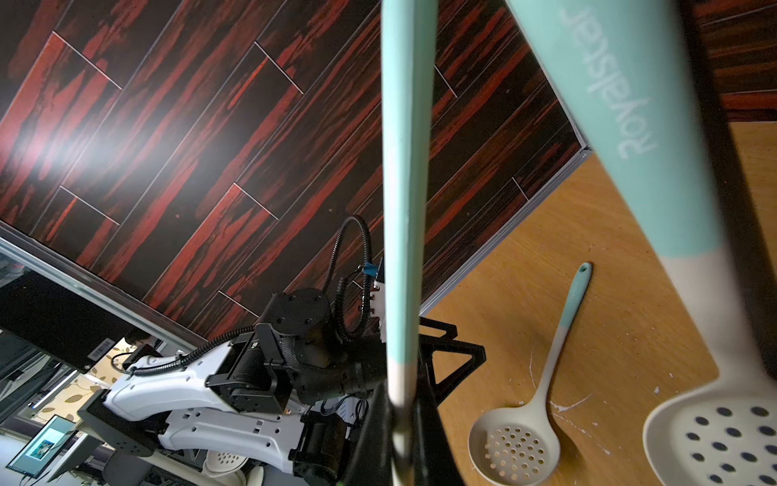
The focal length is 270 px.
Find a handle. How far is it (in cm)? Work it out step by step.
Pixel: (581, 280)
Opposite edges: (537, 399), (587, 262)
Apparent size = sqrt((587 - 537)^2 + (399 - 262)^2) = 146 px
Physical size: about 20.7 cm
Depth = focal length * physical size / apparent size = 270 * 20.7 / 146 = 38.3 cm
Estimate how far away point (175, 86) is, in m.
0.502
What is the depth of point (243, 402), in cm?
29.3
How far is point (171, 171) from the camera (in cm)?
55.0
